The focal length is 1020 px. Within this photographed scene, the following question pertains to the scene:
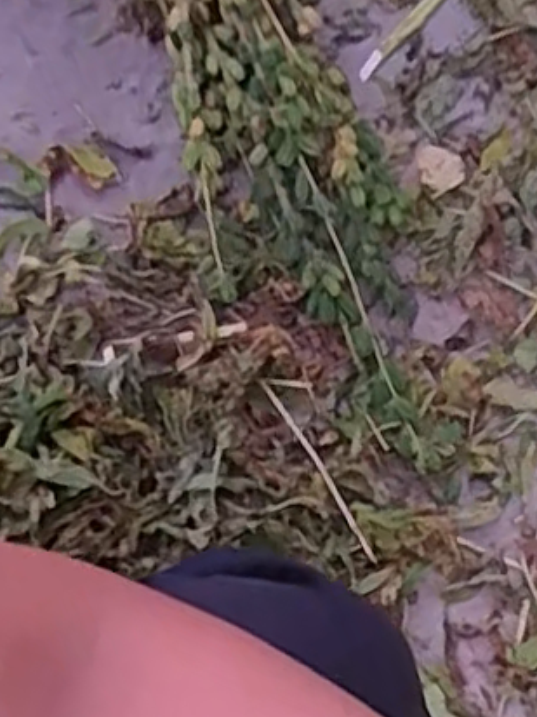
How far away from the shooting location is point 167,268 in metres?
0.855

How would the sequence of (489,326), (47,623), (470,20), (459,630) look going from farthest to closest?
(470,20) > (489,326) > (459,630) > (47,623)

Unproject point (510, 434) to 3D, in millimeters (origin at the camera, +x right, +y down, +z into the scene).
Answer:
(190, 59, 784)

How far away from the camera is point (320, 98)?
862 mm

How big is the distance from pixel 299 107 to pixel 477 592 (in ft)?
1.364

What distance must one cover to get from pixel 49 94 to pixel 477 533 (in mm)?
547

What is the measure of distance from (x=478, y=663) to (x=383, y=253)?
336mm

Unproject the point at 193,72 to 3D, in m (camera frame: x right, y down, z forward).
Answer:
(-0.064, -0.249, 0.914)

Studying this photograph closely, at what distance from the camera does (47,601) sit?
256mm

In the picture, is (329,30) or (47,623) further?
(329,30)

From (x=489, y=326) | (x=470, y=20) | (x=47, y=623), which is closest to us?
(x=47, y=623)

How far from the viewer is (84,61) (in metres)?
0.976

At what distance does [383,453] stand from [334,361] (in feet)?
0.302

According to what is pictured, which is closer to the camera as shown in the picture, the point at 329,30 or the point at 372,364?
the point at 372,364

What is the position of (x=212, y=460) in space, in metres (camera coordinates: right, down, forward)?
(-0.041, 0.077, 0.769)

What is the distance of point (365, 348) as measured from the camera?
79.9 centimetres

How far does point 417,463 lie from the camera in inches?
30.19

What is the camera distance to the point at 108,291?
33.70 inches

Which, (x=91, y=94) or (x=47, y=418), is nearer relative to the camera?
(x=47, y=418)

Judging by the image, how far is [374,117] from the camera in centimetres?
90.2

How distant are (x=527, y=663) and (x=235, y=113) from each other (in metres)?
0.515

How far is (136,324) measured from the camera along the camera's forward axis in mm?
840

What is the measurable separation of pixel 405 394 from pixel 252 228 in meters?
0.201
